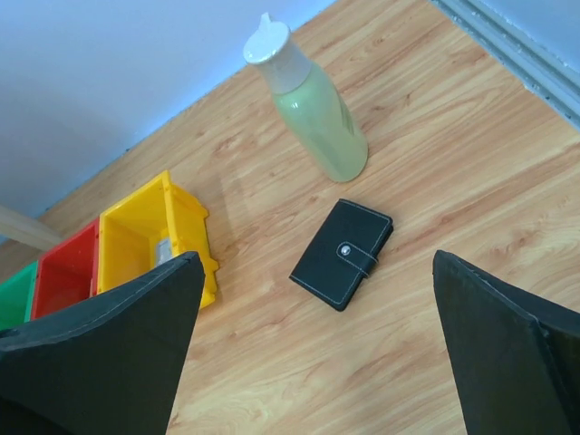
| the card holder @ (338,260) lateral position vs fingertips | right by 0.03 metres |
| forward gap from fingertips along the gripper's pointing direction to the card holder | 0.14 metres |
